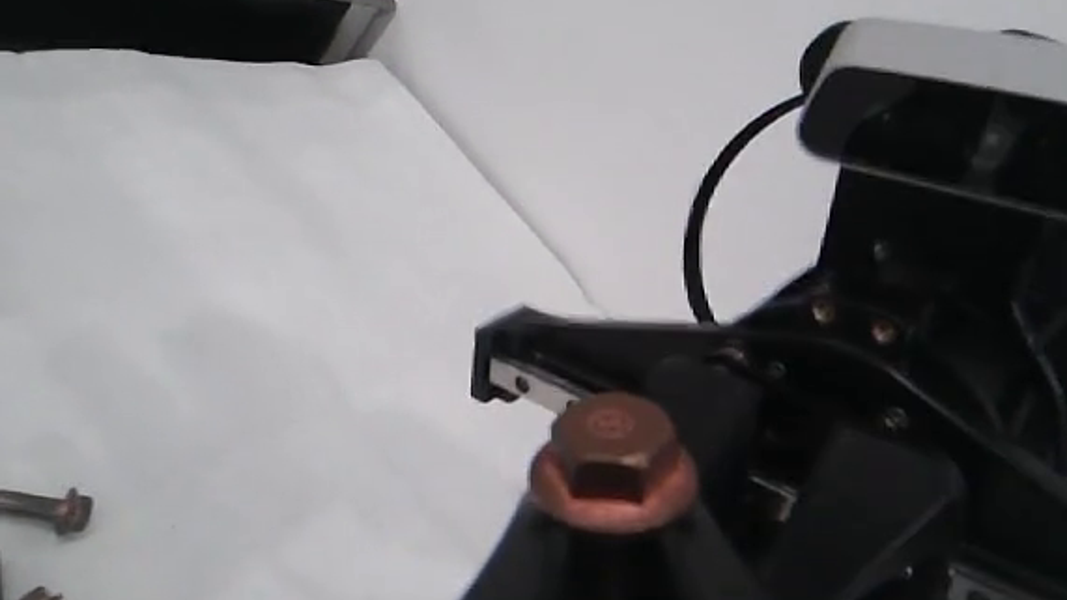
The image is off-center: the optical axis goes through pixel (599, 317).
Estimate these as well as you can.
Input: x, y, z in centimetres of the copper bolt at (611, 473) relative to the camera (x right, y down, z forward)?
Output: [0.1, 1.7, 10.0]
